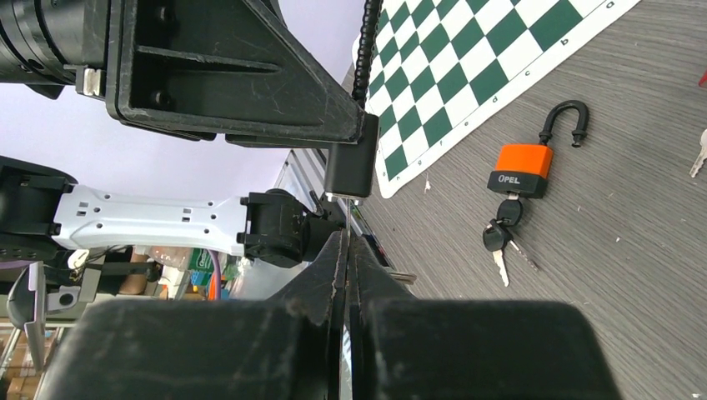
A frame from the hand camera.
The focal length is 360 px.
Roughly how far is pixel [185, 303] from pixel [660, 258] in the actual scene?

approx. 0.287 m

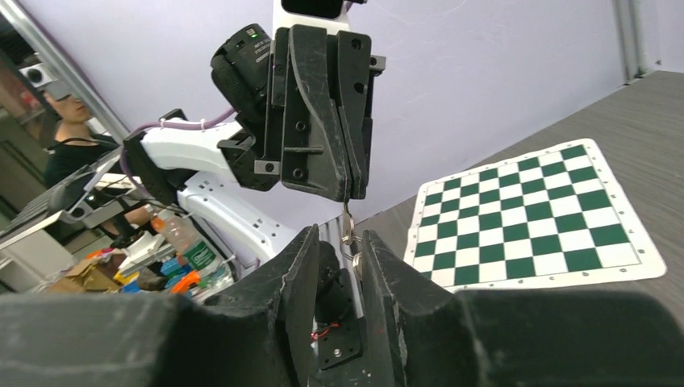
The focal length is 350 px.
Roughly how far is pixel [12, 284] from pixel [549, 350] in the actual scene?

approx. 4.520 m

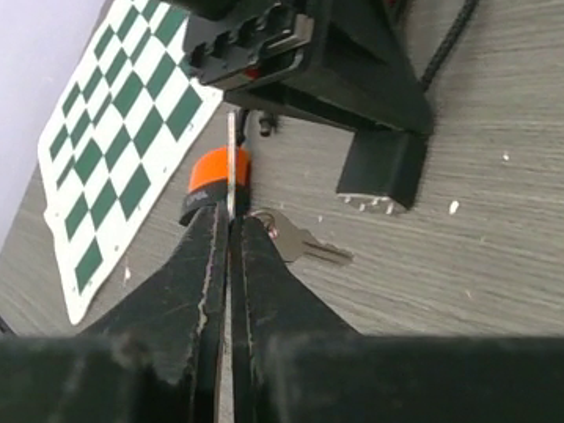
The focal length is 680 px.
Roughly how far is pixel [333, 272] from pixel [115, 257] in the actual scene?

approx. 0.238 m

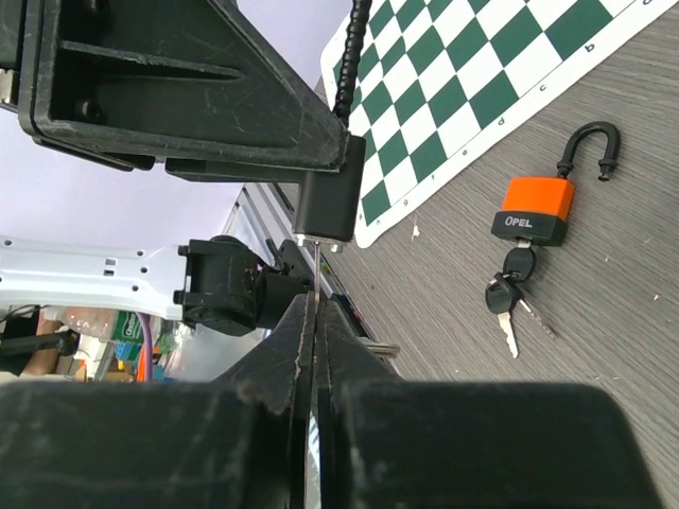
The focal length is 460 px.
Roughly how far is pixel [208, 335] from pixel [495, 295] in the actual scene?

approx. 0.544 m

